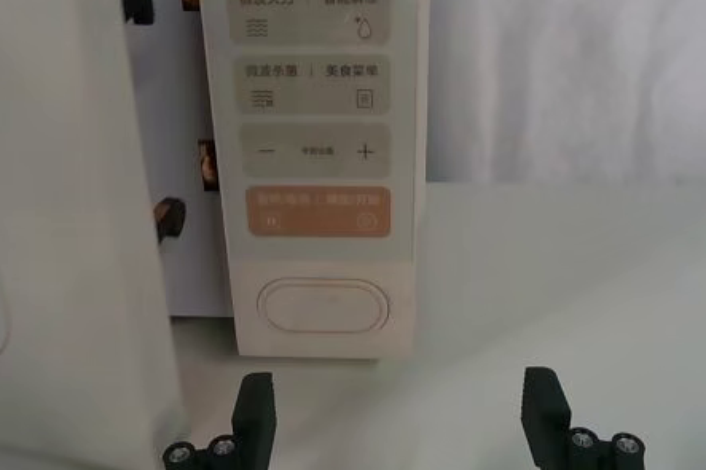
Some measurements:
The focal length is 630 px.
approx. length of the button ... 5.8 cm
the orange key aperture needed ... 2.3 cm
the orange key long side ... 5.9 cm
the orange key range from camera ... 25.7 cm
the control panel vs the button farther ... the button
